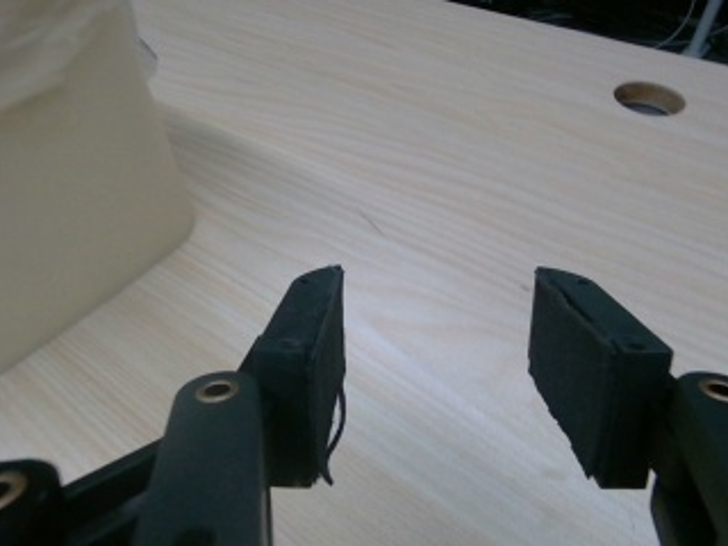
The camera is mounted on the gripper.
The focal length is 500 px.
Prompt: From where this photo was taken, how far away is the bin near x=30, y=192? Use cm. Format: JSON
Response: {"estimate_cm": 20.0}

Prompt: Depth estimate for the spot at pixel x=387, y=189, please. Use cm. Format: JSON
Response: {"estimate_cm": 29.5}

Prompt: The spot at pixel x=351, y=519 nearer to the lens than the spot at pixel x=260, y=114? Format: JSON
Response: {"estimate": true}

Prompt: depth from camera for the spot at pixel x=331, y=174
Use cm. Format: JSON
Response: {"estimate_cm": 30.8}

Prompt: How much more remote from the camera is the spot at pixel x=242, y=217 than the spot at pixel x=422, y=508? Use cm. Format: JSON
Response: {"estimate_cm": 11.0}

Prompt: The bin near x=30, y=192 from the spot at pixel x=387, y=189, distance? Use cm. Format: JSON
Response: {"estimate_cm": 17.3}

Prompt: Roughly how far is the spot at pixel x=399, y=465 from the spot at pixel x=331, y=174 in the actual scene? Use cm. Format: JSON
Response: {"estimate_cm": 18.4}

